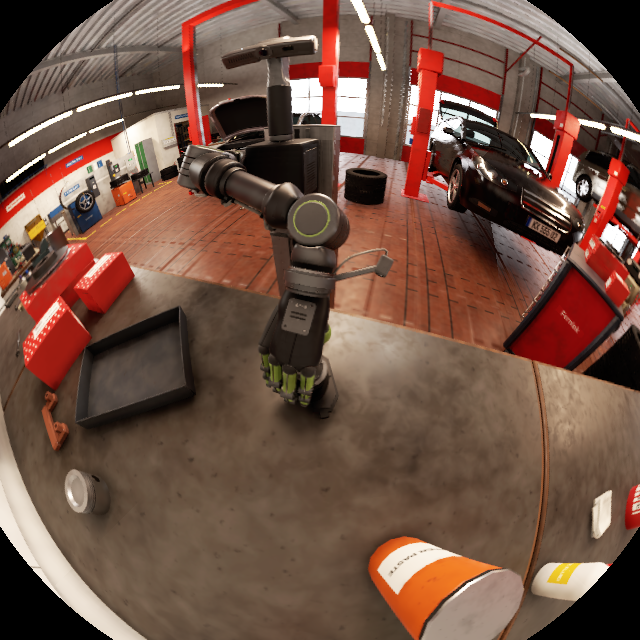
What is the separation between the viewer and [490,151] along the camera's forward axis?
170.5cm

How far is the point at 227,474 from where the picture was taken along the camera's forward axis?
266 millimetres

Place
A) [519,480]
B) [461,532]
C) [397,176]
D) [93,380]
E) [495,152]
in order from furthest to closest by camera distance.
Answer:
1. [397,176]
2. [495,152]
3. [93,380]
4. [519,480]
5. [461,532]

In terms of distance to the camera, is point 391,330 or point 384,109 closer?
point 391,330

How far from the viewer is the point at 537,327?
1.030m

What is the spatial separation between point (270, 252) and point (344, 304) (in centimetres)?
99.8

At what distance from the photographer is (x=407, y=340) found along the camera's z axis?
0.428 m

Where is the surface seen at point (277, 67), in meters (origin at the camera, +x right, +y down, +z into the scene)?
(-0.098, -0.585, 0.290)

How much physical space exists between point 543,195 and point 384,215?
6.987 ft

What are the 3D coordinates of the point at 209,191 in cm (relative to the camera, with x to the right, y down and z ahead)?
(-17.3, -20.1, 29.1)

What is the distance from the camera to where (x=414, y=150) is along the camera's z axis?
2.880 m

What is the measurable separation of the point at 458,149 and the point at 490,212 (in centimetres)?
126.4

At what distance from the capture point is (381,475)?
271 mm

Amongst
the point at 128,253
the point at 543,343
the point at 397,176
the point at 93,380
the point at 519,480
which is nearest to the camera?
the point at 519,480

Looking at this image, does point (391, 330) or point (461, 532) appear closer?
point (461, 532)

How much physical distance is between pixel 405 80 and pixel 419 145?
5011 millimetres

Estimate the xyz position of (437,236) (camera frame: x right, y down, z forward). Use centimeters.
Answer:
(151.7, -107.8, 256.4)

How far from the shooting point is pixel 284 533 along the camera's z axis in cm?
21.4

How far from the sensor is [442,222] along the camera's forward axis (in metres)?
2.892

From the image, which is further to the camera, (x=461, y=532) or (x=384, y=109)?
(x=384, y=109)

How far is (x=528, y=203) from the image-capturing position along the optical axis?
54.70 inches

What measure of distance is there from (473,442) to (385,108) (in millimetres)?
8620

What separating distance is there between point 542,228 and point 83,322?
3362 millimetres
